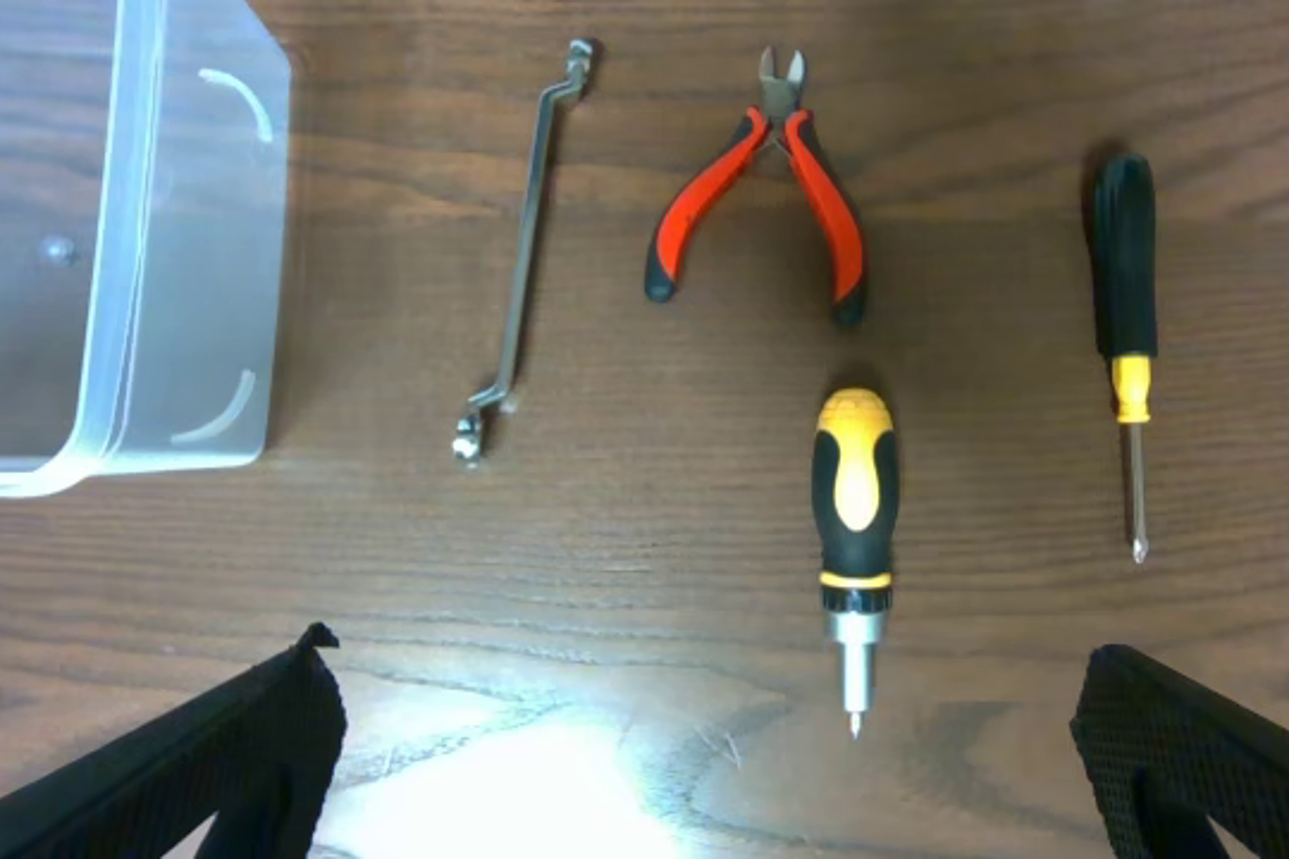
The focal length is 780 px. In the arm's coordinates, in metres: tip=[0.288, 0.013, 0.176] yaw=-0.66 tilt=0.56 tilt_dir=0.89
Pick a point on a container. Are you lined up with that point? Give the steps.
Container: at (118, 99)
Where the gripper would land: (697, 590)
Gap right in the image: about -0.149 m
Gap up in the image: about 0.129 m
Image right, in the arm's axes = (cos(yaw), sin(yaw)) = (cos(-0.66), sin(-0.66)) = (0.790, -0.613)
Image up, in the arm's axes = (-sin(yaw), cos(yaw)) = (0.613, 0.790)
Move = gap right * image right + gap up * image up = -0.149 * (0.790, -0.613) + 0.129 * (0.613, 0.790) = (-0.039, 0.193) m
New position = tip + move = (0.288, 0.013) + (-0.039, 0.193) = (0.249, 0.206) m
Length of the move = sqrt((-0.039)^2 + 0.193^2) = 0.197 m
Lined up (within 0.02 m)? 0.197 >= 0.02, so no
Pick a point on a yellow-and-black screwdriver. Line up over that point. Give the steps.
Yellow-and-black screwdriver: at (855, 487)
Where the gripper would land: (697, 590)
Gap right in the image: about 0.052 m
Gap up in the image: about 0.036 m
Image right, in the arm's axes = (cos(yaw), sin(yaw)) = (cos(-0.66), sin(-0.66)) = (0.790, -0.613)
Image up, in the arm's axes = (-sin(yaw), cos(yaw)) = (0.613, 0.790)
Move = gap right * image right + gap up * image up = 0.052 * (0.790, -0.613) + 0.036 * (0.613, 0.790) = (0.063, -0.003) m
New position = tip + move = (0.288, 0.013) + (0.063, -0.003) = (0.351, 0.010) m
Length of the move = sqrt(0.063^2 + (-0.003)^2) = 0.063 m
Lined up already (within 0.02 m)? 0.063 >= 0.02, so no
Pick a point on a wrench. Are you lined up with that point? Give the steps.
Wrench: at (562, 94)
Where the gripper would land: (697, 590)
Gap right in the image: about -0.054 m
Gap up in the image: about 0.187 m
Image right, in the arm's axes = (cos(yaw), sin(yaw)) = (cos(-0.66), sin(-0.66)) = (0.790, -0.613)
Image up, in the arm's axes = (-sin(yaw), cos(yaw)) = (0.613, 0.790)
Move = gap right * image right + gap up * image up = -0.054 * (0.790, -0.613) + 0.187 * (0.613, 0.790) = (0.072, 0.181) m
New position = tip + move = (0.288, 0.013) + (0.072, 0.181) = (0.360, 0.194) m
Length of the move = sqrt(0.072^2 + 0.181^2) = 0.195 m
Lined up (within 0.02 m)? 0.195 >= 0.02, so no
